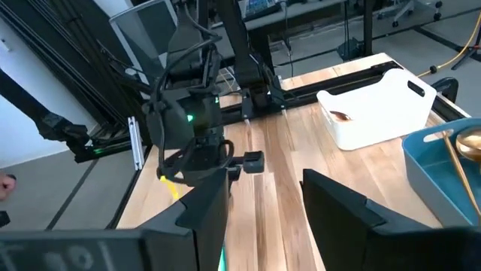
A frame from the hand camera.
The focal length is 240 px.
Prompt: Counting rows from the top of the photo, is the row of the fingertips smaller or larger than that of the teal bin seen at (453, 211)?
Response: smaller

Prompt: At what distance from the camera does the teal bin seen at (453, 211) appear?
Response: 29.4 cm

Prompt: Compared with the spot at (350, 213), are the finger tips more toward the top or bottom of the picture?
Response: top

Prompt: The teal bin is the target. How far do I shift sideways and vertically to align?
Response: 24.3 cm right, then 13.5 cm down

